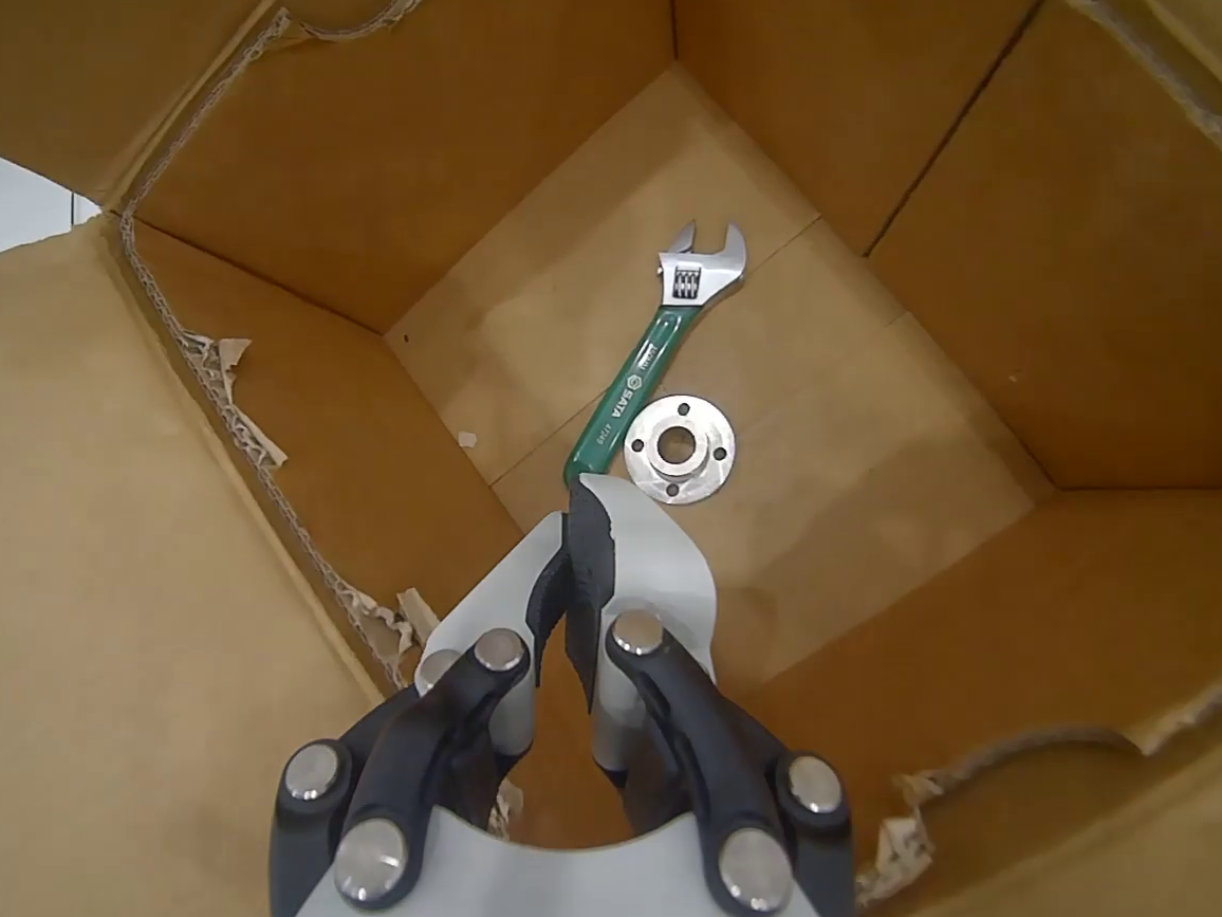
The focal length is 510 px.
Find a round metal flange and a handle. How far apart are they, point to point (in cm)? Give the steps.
Round metal flange: pixel (681, 443), depth ≈ 26.3 cm
Handle: pixel (648, 362), depth ≈ 25.6 cm
Offset across the image ≈ 4.4 cm
Depth offset = 26.3 − 25.6 = 0.7 cm
Total distance = √(offset across the image² + depth offset²) = √(4.4² + 0.7²) = 4.5 cm
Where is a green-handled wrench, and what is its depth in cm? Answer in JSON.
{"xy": [690, 277], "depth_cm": 24.9}
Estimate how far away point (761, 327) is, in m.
0.249
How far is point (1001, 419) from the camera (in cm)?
22.0
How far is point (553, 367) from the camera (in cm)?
28.0
